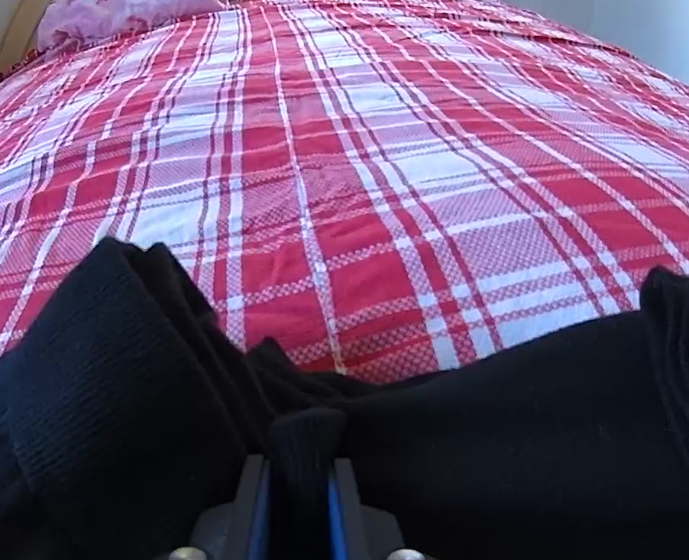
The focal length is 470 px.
Query: Locate a bed and estimate the distance from the camera (cm).
Result: (350,176), 27.9 cm
